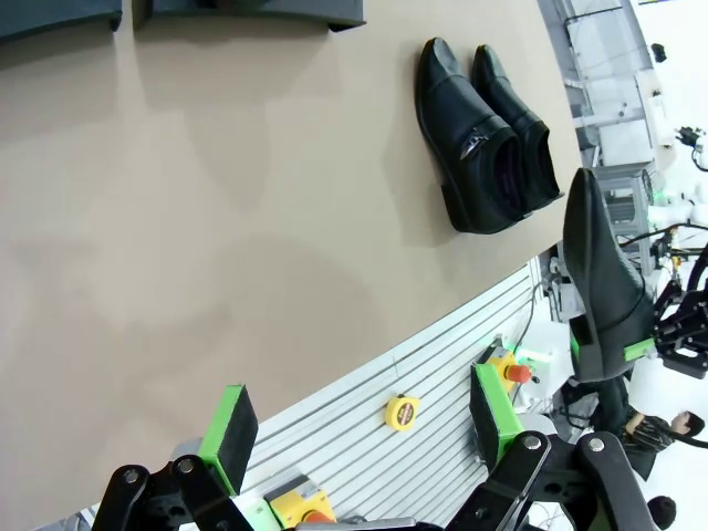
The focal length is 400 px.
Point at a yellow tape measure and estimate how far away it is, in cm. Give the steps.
Position in the image: (403, 412)
Opposite edges: (398, 431), (402, 394)
Apparent size = sqrt((402 - 398)^2 + (431 - 394)^2) = 37 px
Actual size ≈ 6.3 cm
Distance = focal length * actual size / apparent size = 400 * 6.3 / 37 = 68.1 cm
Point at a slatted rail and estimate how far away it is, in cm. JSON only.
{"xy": [443, 386], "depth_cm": 73.8}
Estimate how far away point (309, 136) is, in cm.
39.0
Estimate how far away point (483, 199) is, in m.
0.471
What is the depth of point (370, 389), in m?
0.627
